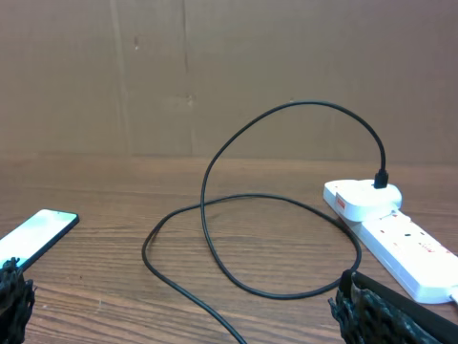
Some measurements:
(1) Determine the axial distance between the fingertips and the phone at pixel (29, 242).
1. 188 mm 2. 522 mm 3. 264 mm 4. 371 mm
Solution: 3.
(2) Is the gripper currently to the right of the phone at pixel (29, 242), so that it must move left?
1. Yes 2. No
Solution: 1.
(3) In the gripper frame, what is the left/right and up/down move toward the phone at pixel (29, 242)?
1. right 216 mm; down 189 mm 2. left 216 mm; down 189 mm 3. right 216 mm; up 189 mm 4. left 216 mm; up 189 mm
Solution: 2.
